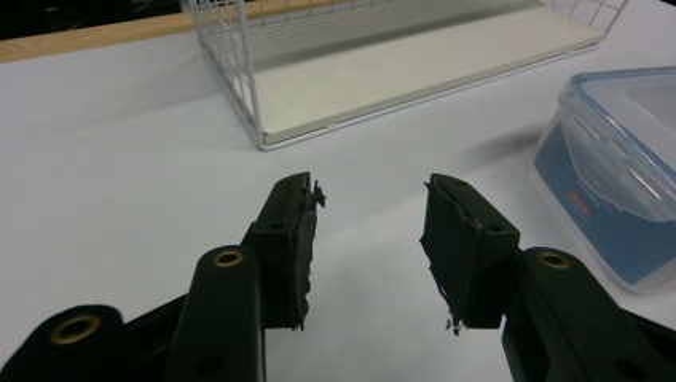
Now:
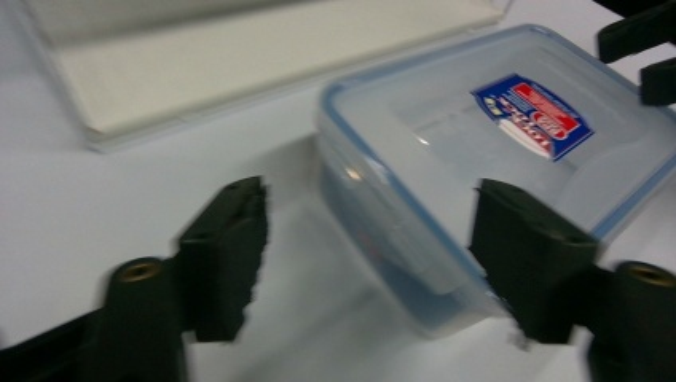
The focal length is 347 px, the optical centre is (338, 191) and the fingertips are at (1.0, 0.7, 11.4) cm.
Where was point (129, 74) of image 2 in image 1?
[291, 92]
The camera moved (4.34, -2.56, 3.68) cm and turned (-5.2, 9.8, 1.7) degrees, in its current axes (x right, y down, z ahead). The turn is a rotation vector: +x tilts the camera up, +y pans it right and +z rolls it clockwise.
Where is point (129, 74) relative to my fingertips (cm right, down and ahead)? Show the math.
Same point in image 1: (291, 92)
Lens distortion: small
With the camera's turn undone = (291, 92) rotated by (5.2, -9.8, -1.7) degrees = (222, 55)
Parallax in x = 222 − 129 = 93 px
Pixels from centre = 222 − 338 = -116 px
Depth = (focal length × move right − pixels from centre × move ahead) ÷ parallax = (347 × 4.34 − (-116) × 3.68) ÷ 93 = (1505.98 − (-426.88)) ÷ 93 = 1932.86 ÷ 93 = 20.8 cm
Right of the camera ≈ -12.6 cm
Down from the camera ≈ -7.2 cm
Offset = (right, down, depth) − fingertips = (-12.6, -7.2, 20.8) − (1.0, 0.7, 11.4) = (-13.6, -7.9, 9.4) cm
Between the fingers? no
